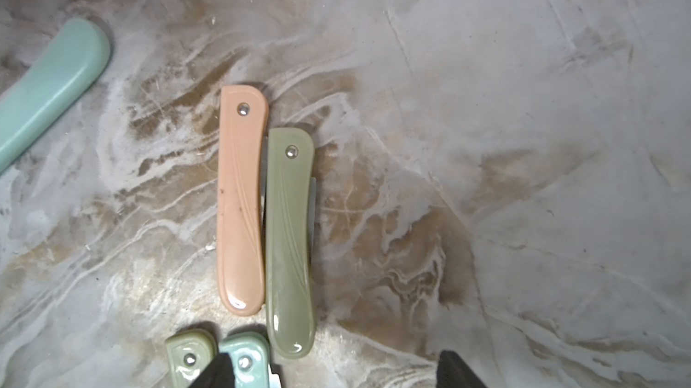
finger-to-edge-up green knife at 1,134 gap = 19 cm
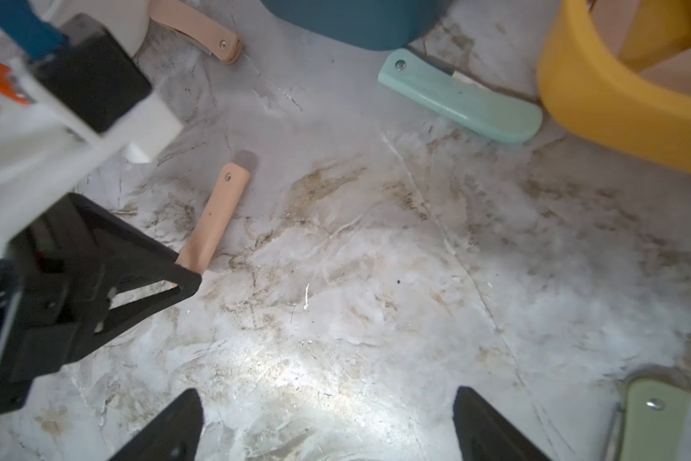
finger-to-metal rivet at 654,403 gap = 17 cm
